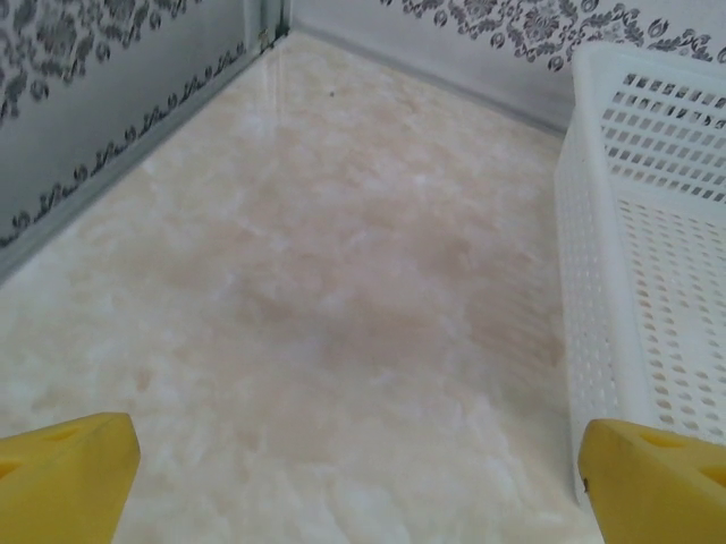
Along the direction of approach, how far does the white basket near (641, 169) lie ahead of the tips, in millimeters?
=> 310 millimeters.
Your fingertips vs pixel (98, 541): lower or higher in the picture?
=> Higher.
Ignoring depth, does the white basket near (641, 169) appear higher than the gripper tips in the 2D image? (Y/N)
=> Y.
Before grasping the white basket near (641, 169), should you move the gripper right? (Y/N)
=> Y.
